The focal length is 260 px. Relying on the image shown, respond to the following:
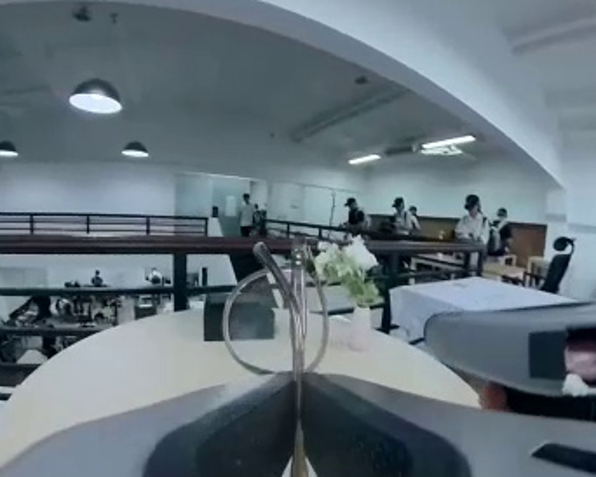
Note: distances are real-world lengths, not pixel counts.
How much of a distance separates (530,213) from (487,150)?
146.6 centimetres

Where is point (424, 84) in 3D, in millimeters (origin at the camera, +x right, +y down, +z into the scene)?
(856, -1048, 1550)

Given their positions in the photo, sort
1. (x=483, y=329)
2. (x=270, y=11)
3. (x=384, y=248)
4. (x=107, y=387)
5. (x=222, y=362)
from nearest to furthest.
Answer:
(x=483, y=329), (x=107, y=387), (x=222, y=362), (x=270, y=11), (x=384, y=248)

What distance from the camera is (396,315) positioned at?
54.16 inches

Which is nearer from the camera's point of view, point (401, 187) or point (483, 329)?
point (483, 329)

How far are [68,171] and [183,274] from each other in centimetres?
513.8

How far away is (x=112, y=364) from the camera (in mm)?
493

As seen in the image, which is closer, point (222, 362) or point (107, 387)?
point (107, 387)

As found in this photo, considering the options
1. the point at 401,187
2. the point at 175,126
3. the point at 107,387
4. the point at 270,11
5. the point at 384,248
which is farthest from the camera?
the point at 401,187

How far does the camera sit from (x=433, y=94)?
5.471 feet

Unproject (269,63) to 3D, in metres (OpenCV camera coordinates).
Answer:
(-0.399, -2.492, 3.343)

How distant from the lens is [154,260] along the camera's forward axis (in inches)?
205.46

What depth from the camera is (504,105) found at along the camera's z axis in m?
2.098

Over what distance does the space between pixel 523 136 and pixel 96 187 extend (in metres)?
6.799

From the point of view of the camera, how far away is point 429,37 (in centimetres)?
150.8

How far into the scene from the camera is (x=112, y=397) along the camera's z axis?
0.391 meters

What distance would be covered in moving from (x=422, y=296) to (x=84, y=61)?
480.7 centimetres

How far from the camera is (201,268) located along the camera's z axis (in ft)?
19.957

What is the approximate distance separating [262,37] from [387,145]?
3672mm

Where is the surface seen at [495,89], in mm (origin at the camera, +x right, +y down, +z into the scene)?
(1904, -1443, 2007)

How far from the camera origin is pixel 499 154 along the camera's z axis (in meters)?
4.282

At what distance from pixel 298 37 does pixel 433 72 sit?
3.160 ft

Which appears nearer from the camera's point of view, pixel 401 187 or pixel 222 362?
pixel 222 362
